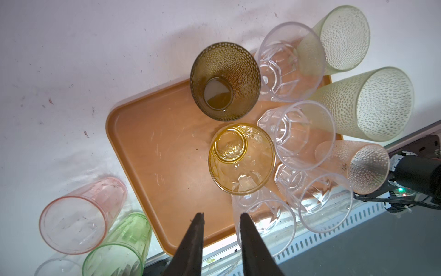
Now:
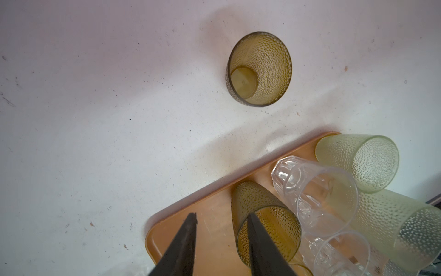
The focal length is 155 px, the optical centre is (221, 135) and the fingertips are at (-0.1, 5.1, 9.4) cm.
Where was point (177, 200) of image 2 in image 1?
[144, 89]
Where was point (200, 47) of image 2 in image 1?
out of view
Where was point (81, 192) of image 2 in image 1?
[40, 63]
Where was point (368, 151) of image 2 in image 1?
[336, 23]
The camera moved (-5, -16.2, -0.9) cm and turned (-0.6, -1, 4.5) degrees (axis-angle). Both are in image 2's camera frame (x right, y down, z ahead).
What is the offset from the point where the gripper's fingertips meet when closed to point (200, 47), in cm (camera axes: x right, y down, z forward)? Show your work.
Match in image 1: out of view, so can't triangulate
Depth by eye ≈ 22.7 cm
Right of the camera ≈ -3.2 cm
Down from the camera ≈ -12.2 cm
From the fingertips = (right, down, depth) - fingertips = (-3.2, -12.2, 22.7) - (-0.1, 5.1, 9.4) = (-3.1, -17.3, 13.3) cm
Between the fingers? no
